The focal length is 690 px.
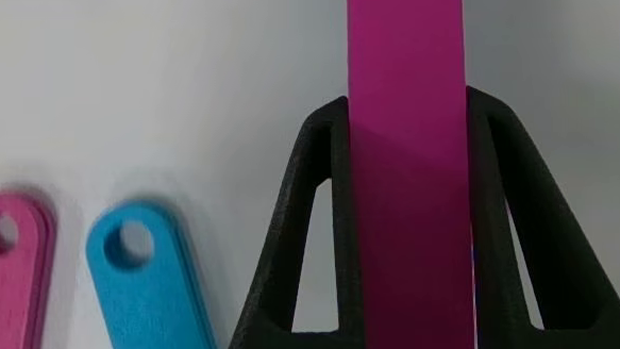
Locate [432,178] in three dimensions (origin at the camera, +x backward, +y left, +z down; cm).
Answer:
(-11.7, -2.1, 0.1)

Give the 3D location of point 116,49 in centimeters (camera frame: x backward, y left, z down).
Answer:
(-15.1, 4.2, -2.7)

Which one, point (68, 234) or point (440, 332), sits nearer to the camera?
point (440, 332)

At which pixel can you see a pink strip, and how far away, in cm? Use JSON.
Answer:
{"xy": [406, 23], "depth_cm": 11.5}

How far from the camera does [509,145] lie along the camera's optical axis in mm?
116

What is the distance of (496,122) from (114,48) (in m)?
0.08

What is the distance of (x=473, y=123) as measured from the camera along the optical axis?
0.12m

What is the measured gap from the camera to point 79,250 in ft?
0.49

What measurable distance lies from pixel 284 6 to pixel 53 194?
0.208ft

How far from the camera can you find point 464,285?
0.390 feet

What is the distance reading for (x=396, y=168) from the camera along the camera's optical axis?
0.386 ft

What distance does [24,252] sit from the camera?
0.14 metres

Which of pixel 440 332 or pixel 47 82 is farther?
pixel 47 82

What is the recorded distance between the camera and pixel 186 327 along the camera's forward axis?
0.14 metres

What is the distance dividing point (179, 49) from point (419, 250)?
0.07m

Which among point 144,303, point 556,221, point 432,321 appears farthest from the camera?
point 144,303

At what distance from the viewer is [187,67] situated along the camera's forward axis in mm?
150
